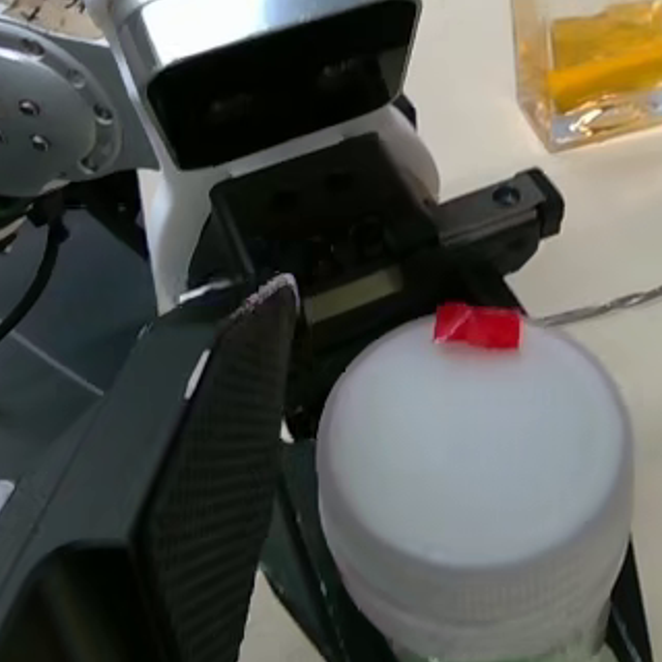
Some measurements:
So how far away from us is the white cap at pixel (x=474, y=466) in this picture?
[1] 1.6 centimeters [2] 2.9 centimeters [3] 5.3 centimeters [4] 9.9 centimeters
[4]
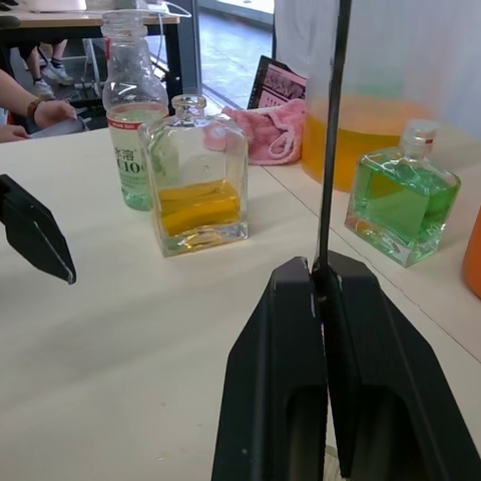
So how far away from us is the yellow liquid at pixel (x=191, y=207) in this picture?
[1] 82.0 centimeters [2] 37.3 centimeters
[2]
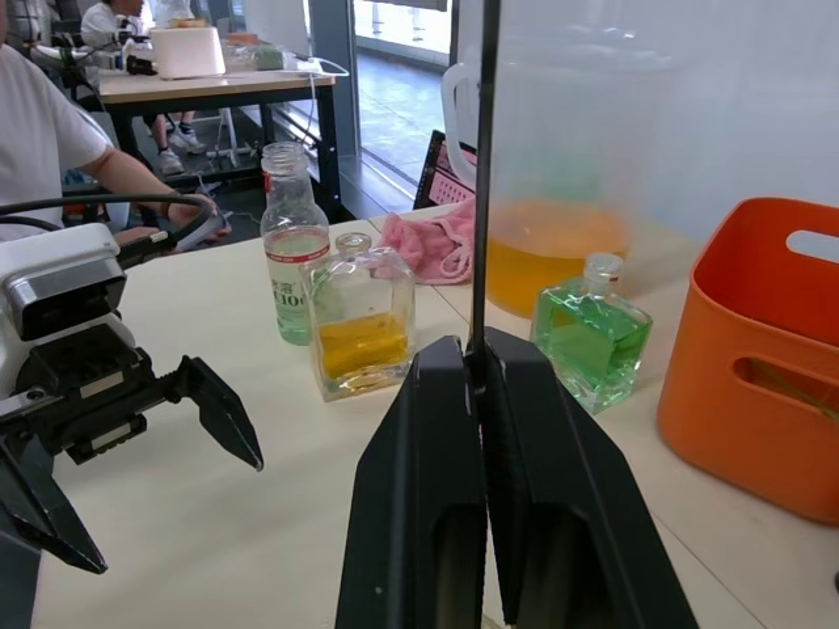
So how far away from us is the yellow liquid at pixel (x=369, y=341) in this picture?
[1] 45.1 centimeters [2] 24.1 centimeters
[1]
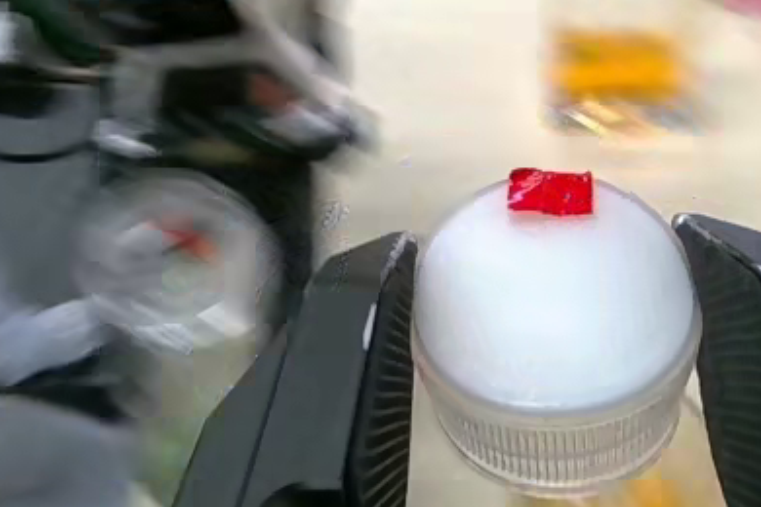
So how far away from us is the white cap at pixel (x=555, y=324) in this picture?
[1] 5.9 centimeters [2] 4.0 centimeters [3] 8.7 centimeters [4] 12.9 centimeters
[3]
